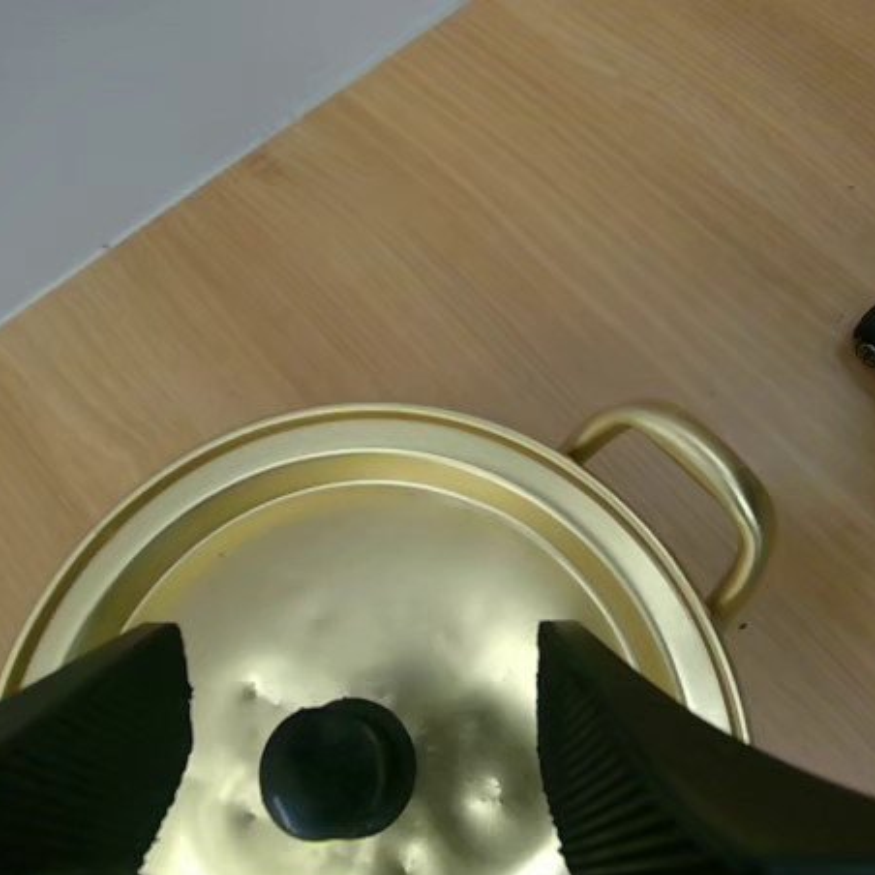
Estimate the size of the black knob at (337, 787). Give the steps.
Actual size ≈ 2.4 cm
Endpoints: (337, 701), (337, 837)
Size in the image = 837 - 701 = 136 px
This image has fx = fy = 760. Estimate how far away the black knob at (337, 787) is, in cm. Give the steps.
Distance from the camera = focal length · actual size / size in the image = 760 · 2.4 / 136 = 13.4 cm
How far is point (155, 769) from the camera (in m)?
0.106
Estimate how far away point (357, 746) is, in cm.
14.2
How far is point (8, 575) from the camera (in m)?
0.266
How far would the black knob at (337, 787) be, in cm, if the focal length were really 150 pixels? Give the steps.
Distance from the camera = focal length · actual size / size in the image = 150 · 2.4 / 136 = 2.6 cm
